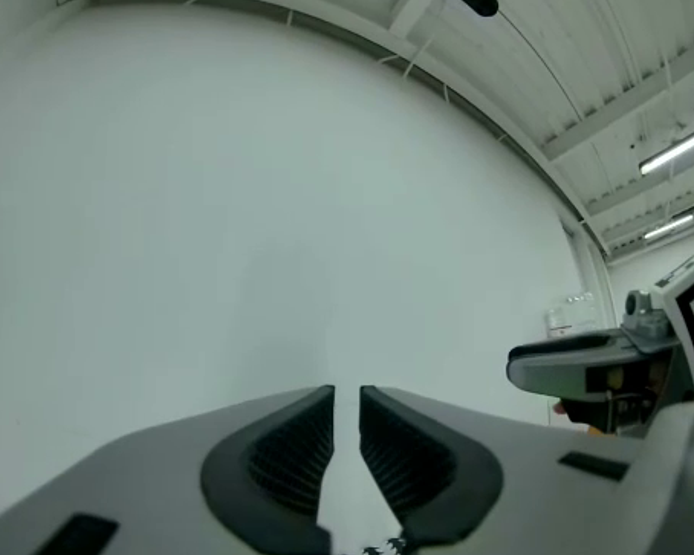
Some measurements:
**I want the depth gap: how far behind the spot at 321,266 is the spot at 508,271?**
39.2 centimeters.

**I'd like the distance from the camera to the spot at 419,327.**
58.1 centimeters.

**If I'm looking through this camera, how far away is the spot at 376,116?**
82.3 centimeters.

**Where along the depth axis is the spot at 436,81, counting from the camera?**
119.4 centimeters.

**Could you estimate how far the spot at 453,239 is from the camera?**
77.4 centimeters.

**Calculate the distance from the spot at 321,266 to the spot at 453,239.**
52.0 centimeters.

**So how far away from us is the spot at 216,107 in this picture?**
50.4 centimeters.

